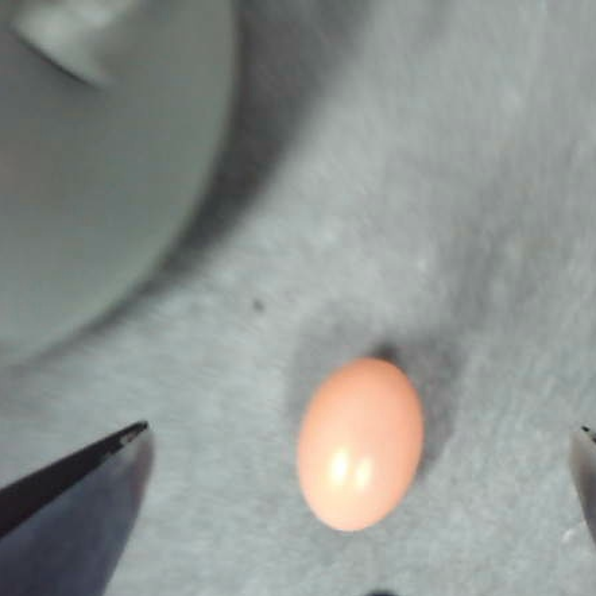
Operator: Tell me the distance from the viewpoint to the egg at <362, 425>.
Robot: About 7.9 inches
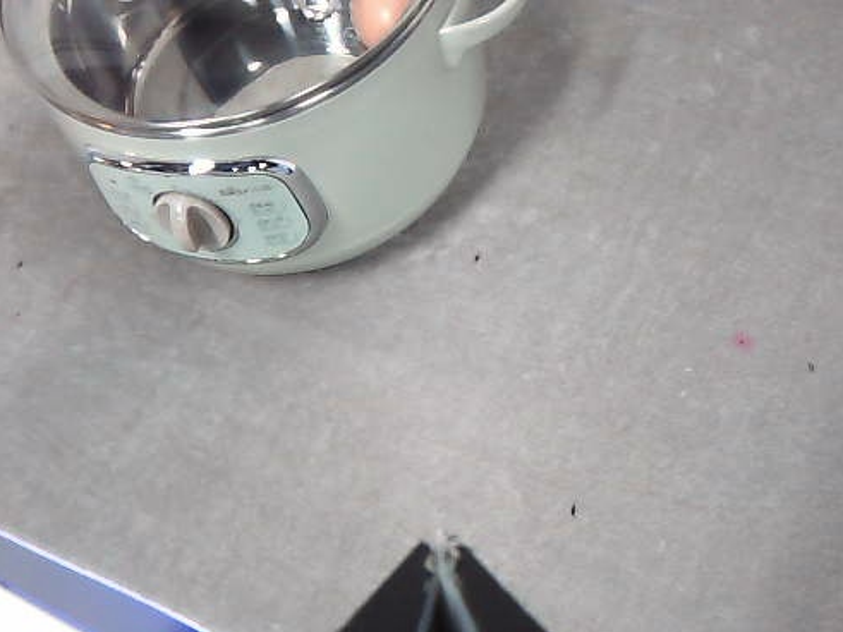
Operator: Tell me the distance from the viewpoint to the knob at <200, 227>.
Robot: About 15.4 inches
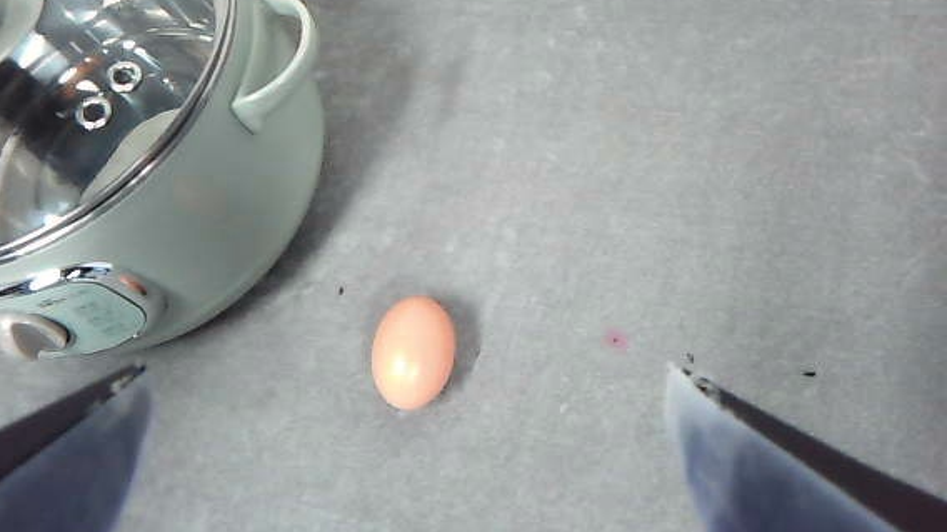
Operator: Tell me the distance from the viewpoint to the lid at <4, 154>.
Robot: About 18.2 inches
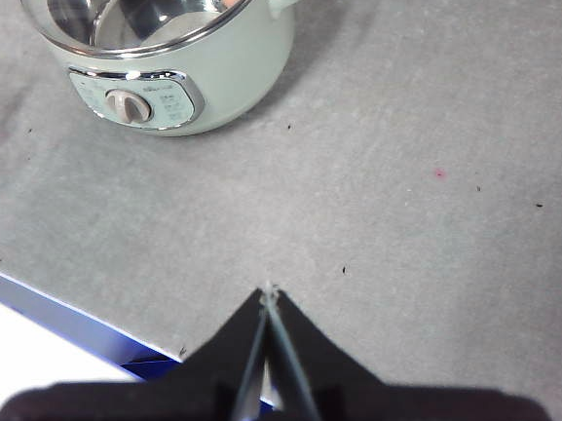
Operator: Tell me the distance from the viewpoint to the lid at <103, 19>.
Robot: About 18.2 inches
